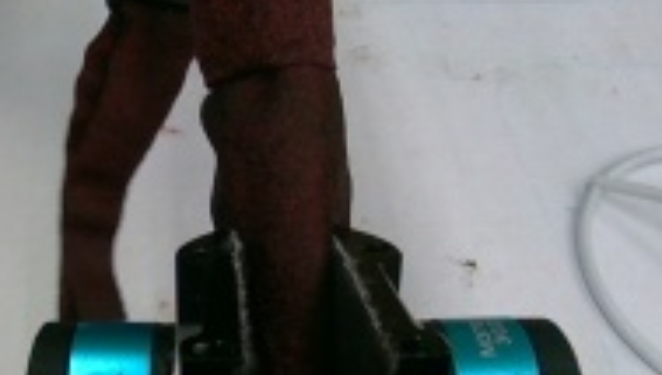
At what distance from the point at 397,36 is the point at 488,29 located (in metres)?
0.05

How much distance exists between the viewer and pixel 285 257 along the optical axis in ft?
0.31

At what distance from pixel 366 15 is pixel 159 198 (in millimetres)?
163

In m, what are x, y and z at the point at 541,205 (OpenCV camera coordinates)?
(0.085, 0.008, 0.335)

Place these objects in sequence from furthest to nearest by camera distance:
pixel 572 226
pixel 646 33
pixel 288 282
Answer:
pixel 646 33, pixel 572 226, pixel 288 282

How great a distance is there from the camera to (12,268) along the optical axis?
26.7 cm

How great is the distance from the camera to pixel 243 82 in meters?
0.10

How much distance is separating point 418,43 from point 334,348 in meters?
0.32

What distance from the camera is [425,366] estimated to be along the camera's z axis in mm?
74

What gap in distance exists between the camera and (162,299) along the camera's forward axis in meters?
0.27

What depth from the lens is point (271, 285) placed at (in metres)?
0.09

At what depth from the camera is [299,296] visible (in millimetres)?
94

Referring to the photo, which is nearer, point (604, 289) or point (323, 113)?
point (323, 113)

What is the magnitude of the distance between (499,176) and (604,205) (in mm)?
44

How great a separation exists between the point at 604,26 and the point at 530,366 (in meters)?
0.39

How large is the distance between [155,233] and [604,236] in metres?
0.18

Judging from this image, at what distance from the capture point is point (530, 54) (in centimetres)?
40.7

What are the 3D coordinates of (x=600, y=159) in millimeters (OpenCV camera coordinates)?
(116, -11, 361)

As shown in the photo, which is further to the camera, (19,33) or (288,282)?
(19,33)

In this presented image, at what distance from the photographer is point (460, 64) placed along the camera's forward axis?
0.39 metres

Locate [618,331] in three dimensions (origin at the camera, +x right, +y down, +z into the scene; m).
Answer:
(0.103, 0.053, 0.295)

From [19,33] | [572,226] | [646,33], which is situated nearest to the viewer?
[572,226]

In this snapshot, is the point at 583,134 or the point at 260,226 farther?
the point at 583,134
